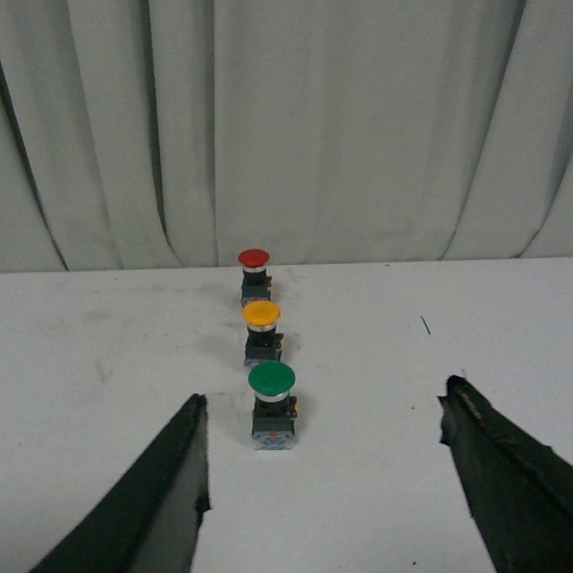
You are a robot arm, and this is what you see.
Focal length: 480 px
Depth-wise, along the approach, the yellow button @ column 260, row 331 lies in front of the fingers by 0.317 m.
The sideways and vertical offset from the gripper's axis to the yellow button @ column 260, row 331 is 0.015 m to the left and 0.202 m down.
